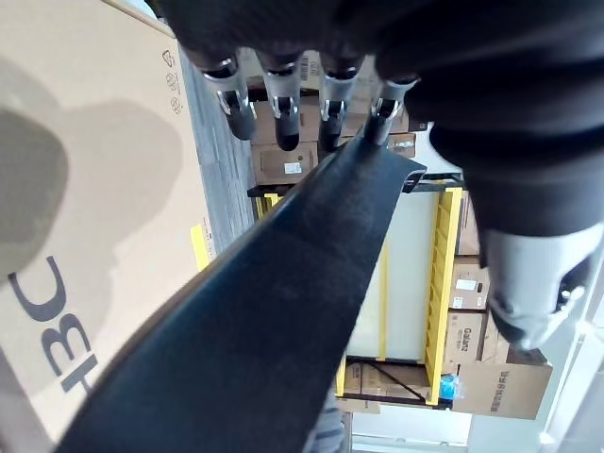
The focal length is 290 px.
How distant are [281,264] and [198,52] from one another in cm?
6.2

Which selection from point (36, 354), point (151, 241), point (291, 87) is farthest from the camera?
point (151, 241)

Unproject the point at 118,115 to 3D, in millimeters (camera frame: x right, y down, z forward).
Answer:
(-180, -120, 279)

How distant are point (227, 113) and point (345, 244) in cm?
8.6

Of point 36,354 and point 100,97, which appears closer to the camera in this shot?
point 36,354

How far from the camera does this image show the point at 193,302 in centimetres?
6.2

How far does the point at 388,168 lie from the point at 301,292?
7.0 centimetres

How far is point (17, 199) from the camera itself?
19.8 cm

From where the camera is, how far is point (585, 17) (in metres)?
0.039

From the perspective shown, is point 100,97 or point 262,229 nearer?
point 262,229

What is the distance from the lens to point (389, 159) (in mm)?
120

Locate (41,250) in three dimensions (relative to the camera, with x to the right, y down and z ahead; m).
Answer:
(-0.195, 0.006, 0.215)

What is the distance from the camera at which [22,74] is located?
198mm

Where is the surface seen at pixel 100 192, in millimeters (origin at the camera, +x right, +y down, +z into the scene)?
(-185, -44, 262)

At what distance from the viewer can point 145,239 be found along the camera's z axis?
318 mm

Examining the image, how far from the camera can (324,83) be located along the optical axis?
112 millimetres

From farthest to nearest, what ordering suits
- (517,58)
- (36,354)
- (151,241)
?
(151,241), (36,354), (517,58)

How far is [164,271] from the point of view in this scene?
351 mm

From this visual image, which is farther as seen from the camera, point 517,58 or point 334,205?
point 334,205

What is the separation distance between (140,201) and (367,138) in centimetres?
27.1

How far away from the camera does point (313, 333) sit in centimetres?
6.2

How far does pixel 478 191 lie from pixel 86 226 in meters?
0.291

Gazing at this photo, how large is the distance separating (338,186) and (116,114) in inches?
10.98
